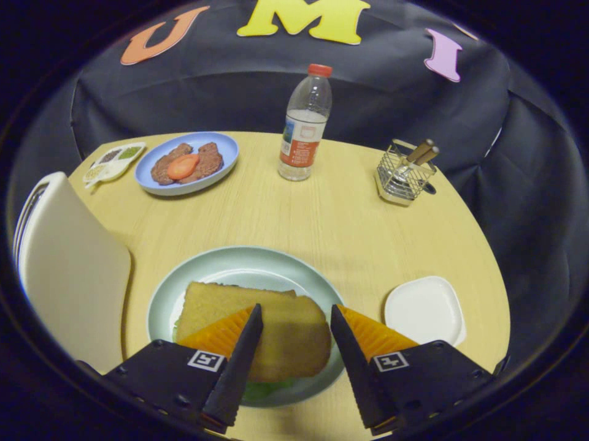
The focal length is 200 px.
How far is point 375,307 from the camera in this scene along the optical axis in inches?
8.40

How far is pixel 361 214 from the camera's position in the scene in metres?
0.318

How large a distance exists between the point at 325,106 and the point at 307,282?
26.7 cm

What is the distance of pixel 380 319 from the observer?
0.202 m

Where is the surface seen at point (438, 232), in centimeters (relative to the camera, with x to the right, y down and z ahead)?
(28.9, 2.6, 31.8)

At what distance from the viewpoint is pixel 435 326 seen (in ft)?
0.611

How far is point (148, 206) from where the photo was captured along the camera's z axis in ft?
0.850

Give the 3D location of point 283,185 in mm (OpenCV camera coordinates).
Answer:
(-20, -70, 336)

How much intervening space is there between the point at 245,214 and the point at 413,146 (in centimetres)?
35.5

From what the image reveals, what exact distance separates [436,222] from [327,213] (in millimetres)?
248

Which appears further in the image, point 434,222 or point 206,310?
point 434,222

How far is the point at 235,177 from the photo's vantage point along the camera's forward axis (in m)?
0.333

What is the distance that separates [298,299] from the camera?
0.589 feet

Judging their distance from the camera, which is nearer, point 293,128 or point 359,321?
point 359,321

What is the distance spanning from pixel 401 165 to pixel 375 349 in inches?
12.41

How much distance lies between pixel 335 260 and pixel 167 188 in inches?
10.69

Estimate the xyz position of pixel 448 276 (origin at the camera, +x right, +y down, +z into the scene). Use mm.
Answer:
(268, 111, 252)

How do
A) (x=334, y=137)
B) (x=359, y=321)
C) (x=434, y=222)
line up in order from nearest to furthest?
(x=359, y=321), (x=434, y=222), (x=334, y=137)

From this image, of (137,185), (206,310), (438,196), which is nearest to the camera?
(206,310)

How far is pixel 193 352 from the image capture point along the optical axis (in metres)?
0.062

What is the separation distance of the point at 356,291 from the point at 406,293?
0.075 metres

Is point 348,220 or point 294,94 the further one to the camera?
point 348,220

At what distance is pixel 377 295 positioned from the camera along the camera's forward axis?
0.737ft
